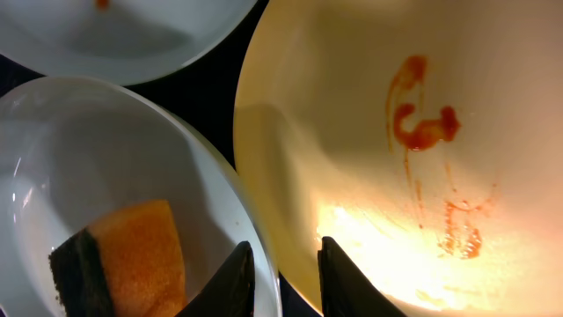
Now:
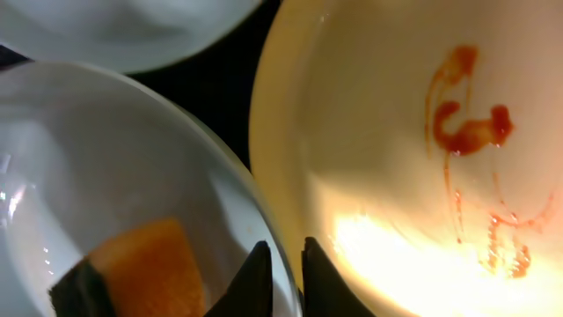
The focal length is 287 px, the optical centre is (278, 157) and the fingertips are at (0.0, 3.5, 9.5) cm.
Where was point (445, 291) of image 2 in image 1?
[411, 272]
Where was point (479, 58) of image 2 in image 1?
[429, 67]
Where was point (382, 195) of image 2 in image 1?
[353, 187]
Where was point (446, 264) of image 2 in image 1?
[411, 248]
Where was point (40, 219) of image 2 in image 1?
[45, 217]
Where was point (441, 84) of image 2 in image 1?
[398, 89]
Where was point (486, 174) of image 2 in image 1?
[439, 166]
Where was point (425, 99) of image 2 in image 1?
[385, 102]
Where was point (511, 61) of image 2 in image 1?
[454, 69]
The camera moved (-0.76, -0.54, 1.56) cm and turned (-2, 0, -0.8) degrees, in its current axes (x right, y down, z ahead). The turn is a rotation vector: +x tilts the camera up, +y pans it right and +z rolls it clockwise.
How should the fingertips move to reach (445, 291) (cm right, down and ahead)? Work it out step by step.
Same point in image 1: (411, 272)
Lens distortion: small
Without the rotation = (411, 272) rotated by (2, 0, 0.8) degrees = (408, 262)
Parallax in x = 408 − 445 = -37 px
Pixels from centre = 408 − 278 = 130 px
Depth = (focal length × move right − pixels from centre × move ahead) ÷ parallax = (287 × (-0.76) − 130 × 1.56) ÷ (-37) = (-218.12 − 202.8) ÷ (-37) = -420.92 ÷ (-37) = 11.4 cm
Right of the camera = (x − centre x) × depth ÷ focal length = (445 − 278) × 11.4 ÷ 287 = 6.6 cm
Down from the camera = (y − centre y) × depth ÷ focal length = (291 − 157) × 11.4 ÷ 287 = 5.3 cm
Offset = (right, down, depth) − fingertips = (6.6, 5.3, 11.4) − (0.0, 3.5, 9.5) = (6.6, 1.8, 1.9) cm
Between the fingers? no
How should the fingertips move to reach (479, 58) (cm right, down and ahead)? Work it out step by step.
Same point in image 1: (429, 67)
Lens distortion: small
Without the rotation = (429, 67) rotated by (2, 0, 0.8) degrees = (432, 58)
Parallax in x = 432 − 479 = -47 px
Pixels from centre = 432 − 278 = 154 px
Depth = (focal length × move right − pixels from centre × move ahead) ÷ parallax = (287 × (-0.76) − 154 × 1.56) ÷ (-47) = (-218.12 − 240.24) ÷ (-47) = -458.36 ÷ (-47) = 9.8 cm
Right of the camera = (x − centre x) × depth ÷ focal length = (479 − 278) × 9.8 ÷ 287 = 6.9 cm
Down from the camera = (y − centre y) × depth ÷ focal length = (58 − 157) × 9.8 ÷ 287 = -3.4 cm
Offset = (right, down, depth) − fingertips = (6.9, -3.4, 9.8) − (0.0, 3.5, 9.5) = (6.9, -6.9, 0.3) cm
Between the fingers? no
